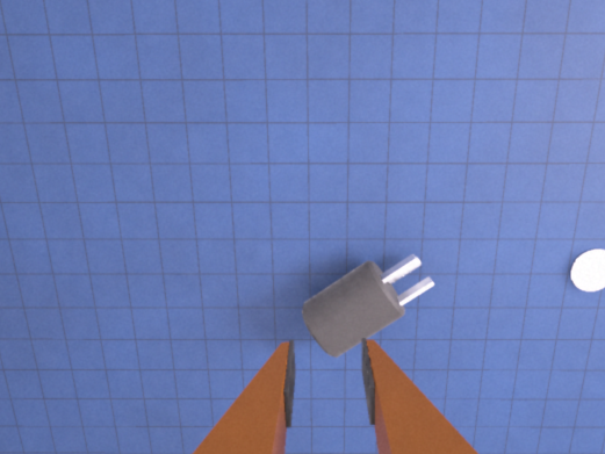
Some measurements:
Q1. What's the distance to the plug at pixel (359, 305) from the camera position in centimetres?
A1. 18.9 centimeters

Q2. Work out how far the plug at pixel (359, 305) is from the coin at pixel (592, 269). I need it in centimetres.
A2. 11.0 centimeters

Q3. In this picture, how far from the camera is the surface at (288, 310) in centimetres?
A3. 21.9 centimeters

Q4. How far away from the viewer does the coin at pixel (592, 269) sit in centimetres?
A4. 20.4 centimeters

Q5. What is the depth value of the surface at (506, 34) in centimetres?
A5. 18.2 centimeters

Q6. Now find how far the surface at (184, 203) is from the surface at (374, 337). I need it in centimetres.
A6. 10.9 centimeters

